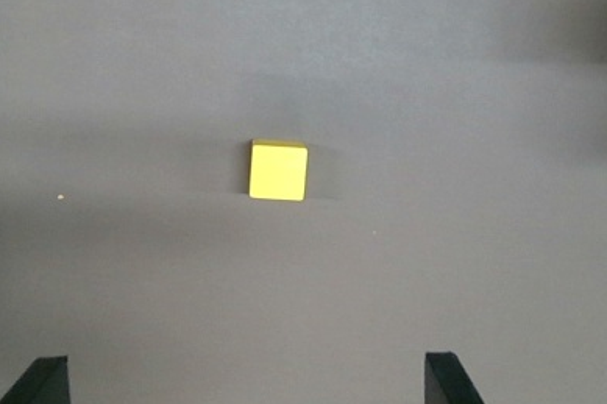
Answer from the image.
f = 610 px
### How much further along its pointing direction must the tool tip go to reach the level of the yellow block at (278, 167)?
Estimated 0.389 meters.

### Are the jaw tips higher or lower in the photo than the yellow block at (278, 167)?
The jaw tips are lower in the photo.

